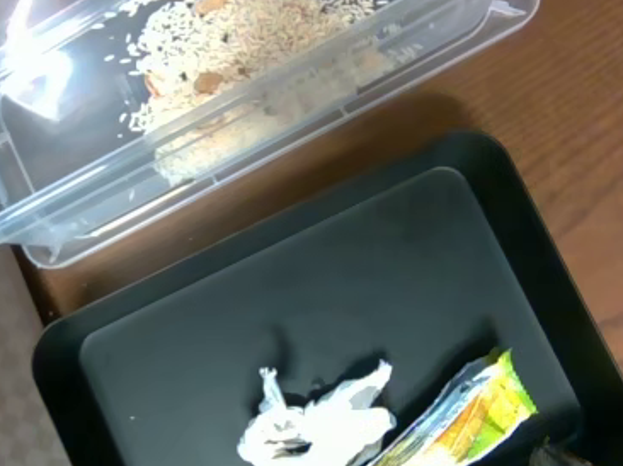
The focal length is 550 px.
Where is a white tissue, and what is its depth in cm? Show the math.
Position in the image: (310, 431)
Edges: (243, 436), (396, 426)
Apparent size = √((396 - 243)² + (436 - 426)²) = 153 px
Real size ≈ 8.4 cm
Depth = focal length × real size / apparent size = 550 × 8.4 / 153 = 30.2 cm
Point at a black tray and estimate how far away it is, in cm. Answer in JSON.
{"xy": [184, 359], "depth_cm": 32.4}
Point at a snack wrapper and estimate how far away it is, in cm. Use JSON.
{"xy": [429, 453], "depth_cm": 28.7}
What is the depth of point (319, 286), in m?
0.315
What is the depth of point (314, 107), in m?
0.308
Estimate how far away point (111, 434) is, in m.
0.328
